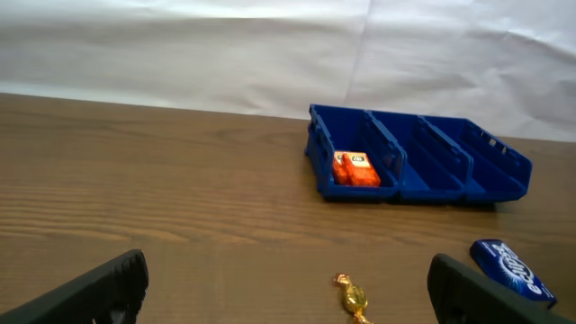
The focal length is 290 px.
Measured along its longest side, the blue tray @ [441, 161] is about 308 millimetres.
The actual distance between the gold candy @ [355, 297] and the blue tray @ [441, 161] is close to 264 millimetres.
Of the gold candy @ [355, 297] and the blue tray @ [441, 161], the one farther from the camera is the blue tray.
